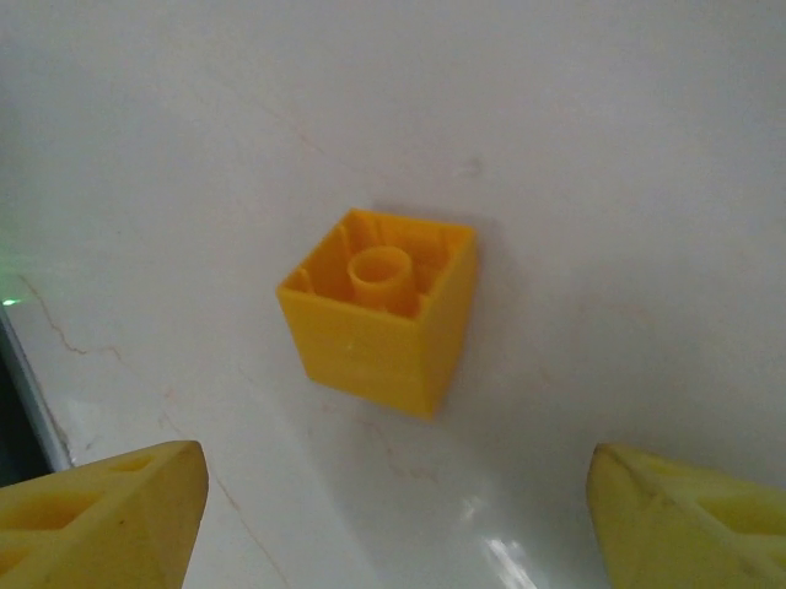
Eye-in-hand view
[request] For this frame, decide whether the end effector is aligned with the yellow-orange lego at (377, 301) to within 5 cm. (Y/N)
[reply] Y
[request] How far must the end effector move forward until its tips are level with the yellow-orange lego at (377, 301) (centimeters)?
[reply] The gripper's remaining advance to be level with the yellow-orange lego at (377, 301) is 1.7 cm.
